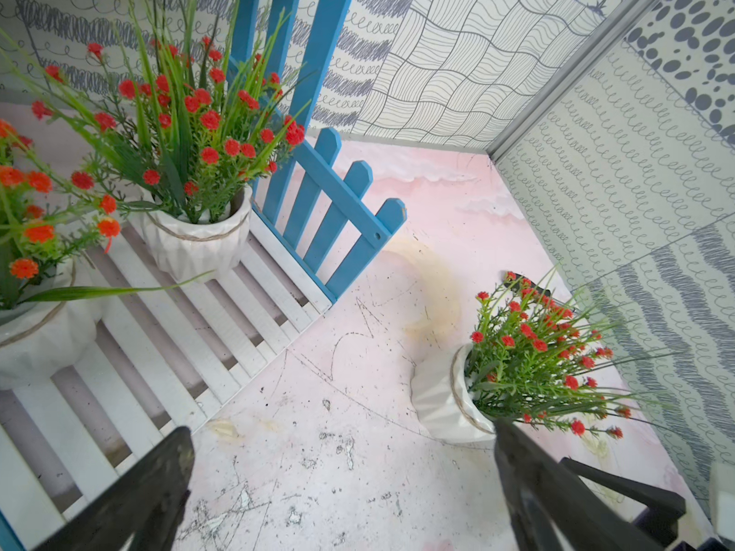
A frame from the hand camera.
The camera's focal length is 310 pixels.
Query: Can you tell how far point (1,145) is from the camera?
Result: about 125 mm
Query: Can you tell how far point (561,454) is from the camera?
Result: about 421 mm
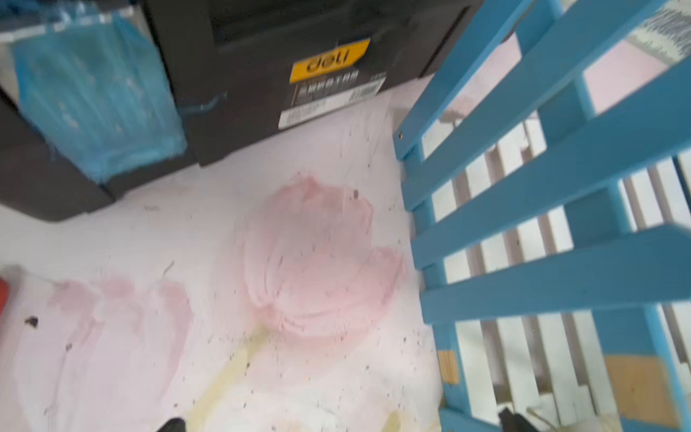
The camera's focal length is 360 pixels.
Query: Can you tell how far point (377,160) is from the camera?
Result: about 273 mm
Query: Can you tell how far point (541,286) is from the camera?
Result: about 142 mm
